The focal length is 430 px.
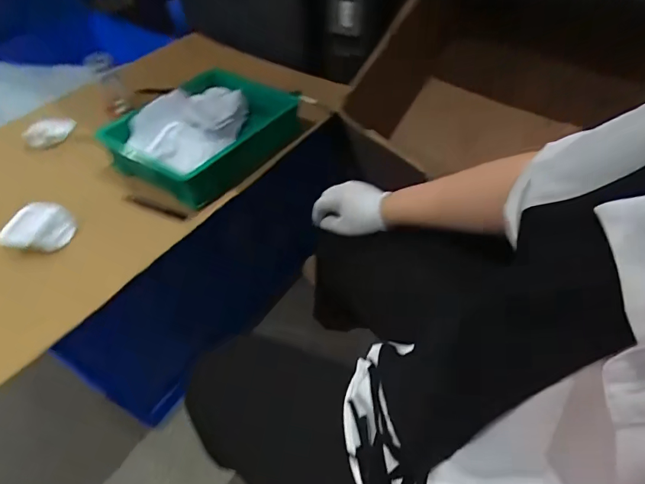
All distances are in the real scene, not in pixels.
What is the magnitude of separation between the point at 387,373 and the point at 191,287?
495 mm

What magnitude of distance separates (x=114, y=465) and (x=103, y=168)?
63.7 centimetres

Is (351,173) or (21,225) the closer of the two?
(21,225)

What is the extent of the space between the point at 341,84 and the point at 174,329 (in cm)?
67.8

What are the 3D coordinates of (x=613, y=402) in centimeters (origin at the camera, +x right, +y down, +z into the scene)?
(11.8, 6.5, 17.3)

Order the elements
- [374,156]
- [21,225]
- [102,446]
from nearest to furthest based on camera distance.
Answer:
[21,225] → [374,156] → [102,446]

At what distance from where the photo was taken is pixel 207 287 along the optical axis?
2.810 ft

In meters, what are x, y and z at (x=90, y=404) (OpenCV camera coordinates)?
(-0.509, 0.356, 0.940)

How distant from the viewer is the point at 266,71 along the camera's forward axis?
40.83 inches

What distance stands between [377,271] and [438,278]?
0.262 feet

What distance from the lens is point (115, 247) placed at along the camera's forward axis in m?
0.728

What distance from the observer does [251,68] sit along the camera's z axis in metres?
1.030

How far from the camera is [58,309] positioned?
26.79 inches

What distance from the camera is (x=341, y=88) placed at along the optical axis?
1.062 metres

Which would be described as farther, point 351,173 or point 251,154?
point 351,173

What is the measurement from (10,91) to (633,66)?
122.2 cm

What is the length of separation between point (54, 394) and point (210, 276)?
433 millimetres

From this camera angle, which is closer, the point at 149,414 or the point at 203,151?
the point at 203,151

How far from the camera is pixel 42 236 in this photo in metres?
0.674

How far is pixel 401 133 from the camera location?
1.150 m

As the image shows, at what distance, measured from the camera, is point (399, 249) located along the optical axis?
57.8 cm

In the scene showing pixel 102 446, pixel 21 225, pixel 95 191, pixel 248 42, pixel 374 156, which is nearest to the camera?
pixel 21 225

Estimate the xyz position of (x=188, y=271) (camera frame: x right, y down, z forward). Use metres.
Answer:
(-0.256, 0.057, 0.818)
